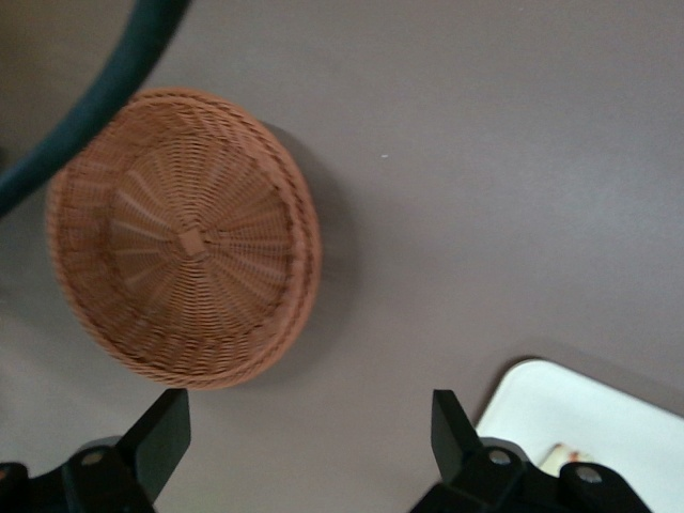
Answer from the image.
[INFO] end effector lateral offset to the tray at (599, 412): 10.1in to the right
[INFO] forward gap from the fingertips along the tool axis to the tray at (599, 412): 8.3in
[INFO] Own-frame vertical end effector shift toward the tray at (599, 412): down
